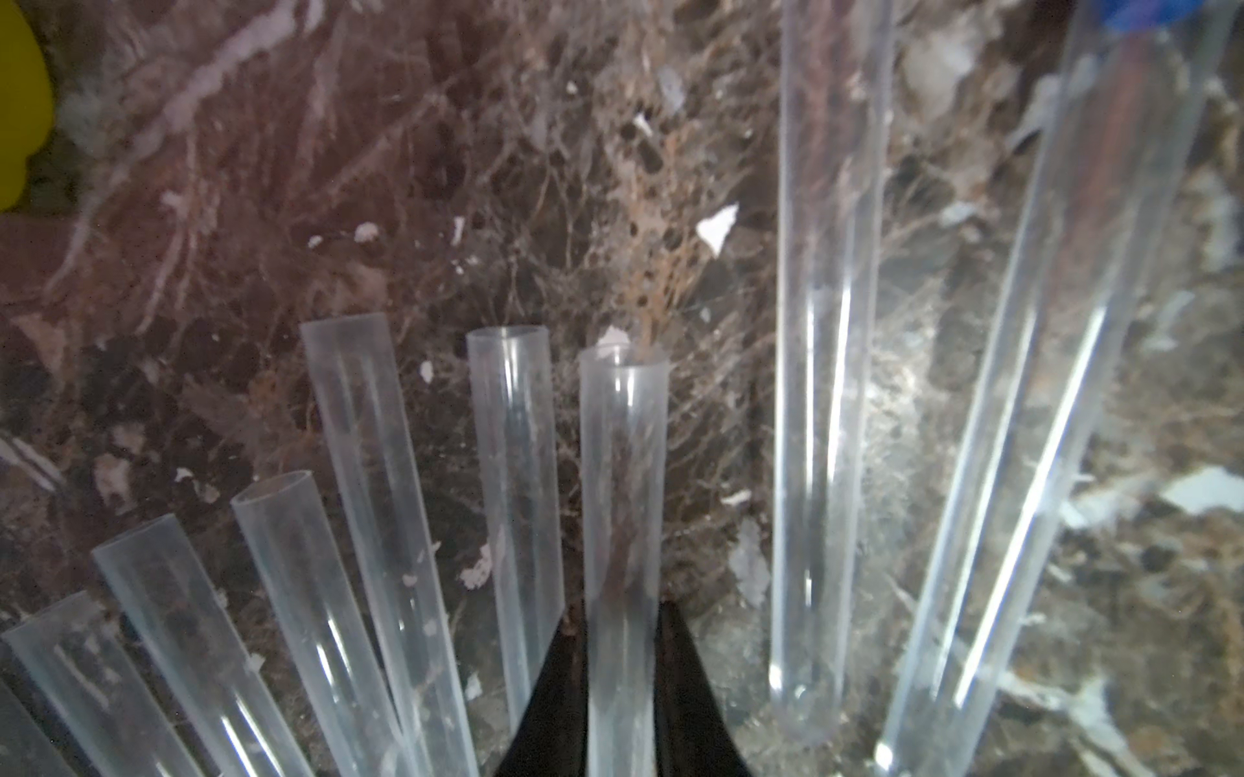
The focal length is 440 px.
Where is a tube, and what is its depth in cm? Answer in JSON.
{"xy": [507, 351], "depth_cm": 9.0}
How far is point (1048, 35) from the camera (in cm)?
6.7
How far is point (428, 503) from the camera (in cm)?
10.2
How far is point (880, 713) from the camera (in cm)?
9.8
